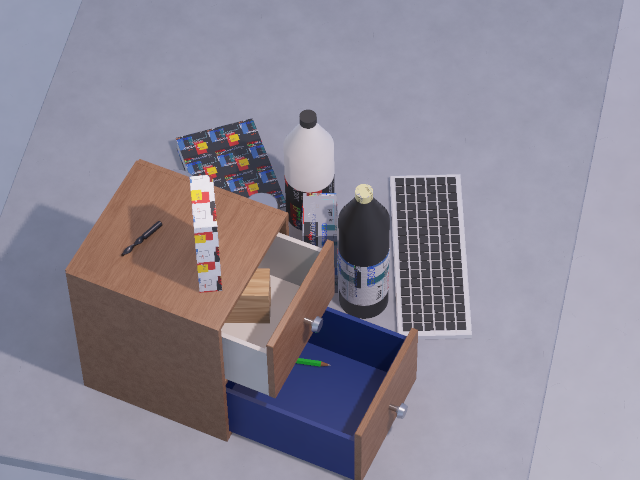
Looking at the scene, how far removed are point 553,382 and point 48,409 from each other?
4.738 feet

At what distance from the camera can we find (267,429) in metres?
4.054

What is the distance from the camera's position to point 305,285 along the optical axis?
391.2 centimetres

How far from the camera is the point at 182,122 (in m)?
4.538

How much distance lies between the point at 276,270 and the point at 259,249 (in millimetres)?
153

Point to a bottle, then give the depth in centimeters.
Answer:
(363,255), 411.3 centimeters

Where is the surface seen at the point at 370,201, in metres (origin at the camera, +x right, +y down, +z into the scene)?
(0.085, -0.064, 4.047)

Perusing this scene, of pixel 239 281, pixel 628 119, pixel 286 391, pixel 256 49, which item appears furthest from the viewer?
pixel 628 119

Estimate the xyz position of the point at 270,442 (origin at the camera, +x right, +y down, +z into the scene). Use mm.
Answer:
(-84, 342, 4083)

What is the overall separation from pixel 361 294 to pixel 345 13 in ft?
2.386

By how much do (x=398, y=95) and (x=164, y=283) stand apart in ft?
2.788

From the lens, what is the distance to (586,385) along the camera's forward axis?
5.220 meters

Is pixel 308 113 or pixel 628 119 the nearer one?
pixel 308 113

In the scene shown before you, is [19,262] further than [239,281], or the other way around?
[19,262]

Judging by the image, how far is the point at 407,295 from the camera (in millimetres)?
4274

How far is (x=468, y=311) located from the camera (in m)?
4.253

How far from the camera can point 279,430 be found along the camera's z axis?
13.250ft

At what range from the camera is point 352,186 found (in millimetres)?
4441
